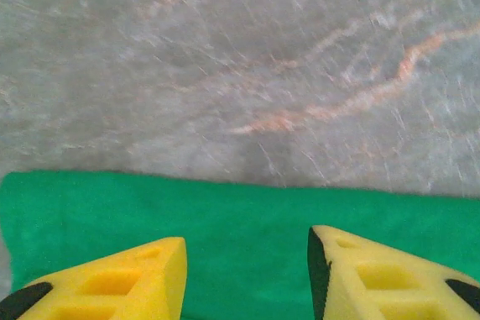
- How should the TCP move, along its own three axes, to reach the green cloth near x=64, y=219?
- left: 9.4 cm, down: 4.8 cm, forward: 6.0 cm
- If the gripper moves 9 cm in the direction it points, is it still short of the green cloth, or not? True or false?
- false
